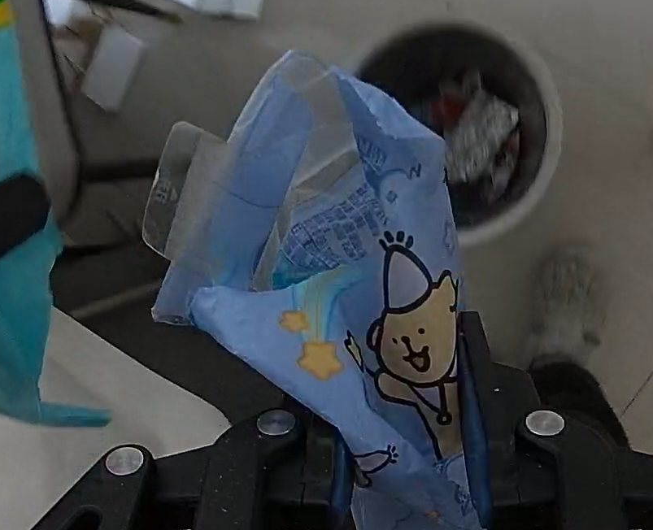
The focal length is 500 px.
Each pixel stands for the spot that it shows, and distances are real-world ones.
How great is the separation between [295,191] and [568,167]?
689 millimetres

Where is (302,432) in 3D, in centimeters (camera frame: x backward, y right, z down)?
(-8.7, -0.5, 3.0)

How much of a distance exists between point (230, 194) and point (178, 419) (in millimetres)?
559

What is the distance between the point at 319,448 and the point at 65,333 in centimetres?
58.8

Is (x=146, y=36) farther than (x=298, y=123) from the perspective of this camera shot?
Yes

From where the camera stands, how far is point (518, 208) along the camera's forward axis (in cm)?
46.6

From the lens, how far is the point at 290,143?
0.307 feet

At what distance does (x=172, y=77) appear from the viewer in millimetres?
900

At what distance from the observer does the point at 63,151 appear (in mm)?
498

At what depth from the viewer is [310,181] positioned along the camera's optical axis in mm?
94

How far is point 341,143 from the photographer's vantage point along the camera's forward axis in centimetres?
9.3

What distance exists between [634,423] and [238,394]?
656 millimetres

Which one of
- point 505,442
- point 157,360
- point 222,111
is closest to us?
point 505,442

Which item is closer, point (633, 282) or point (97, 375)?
point (97, 375)

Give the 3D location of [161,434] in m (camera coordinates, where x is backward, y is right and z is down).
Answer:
(-0.554, -0.201, 0.204)

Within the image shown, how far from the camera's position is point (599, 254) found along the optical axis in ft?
2.213

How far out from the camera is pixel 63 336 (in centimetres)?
56.4
